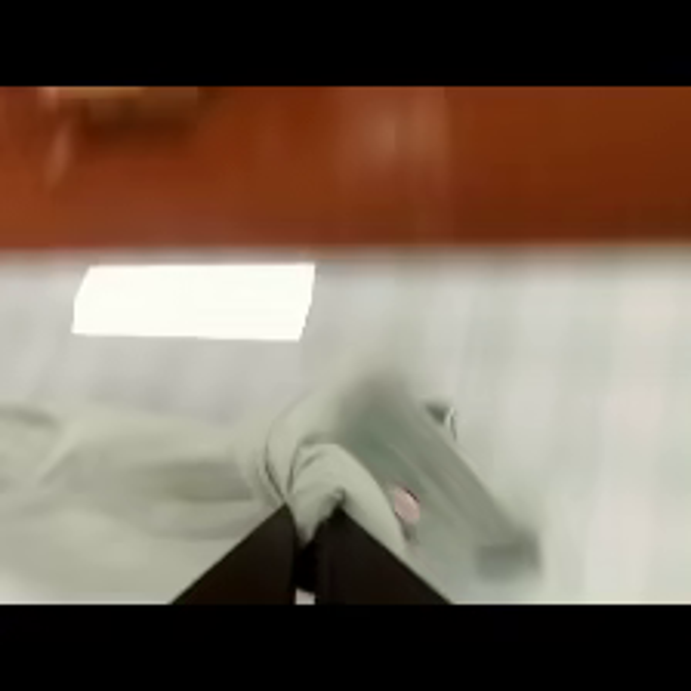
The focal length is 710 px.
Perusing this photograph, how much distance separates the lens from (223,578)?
0.14 meters

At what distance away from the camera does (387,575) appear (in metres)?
0.14

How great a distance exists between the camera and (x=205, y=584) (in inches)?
5.50
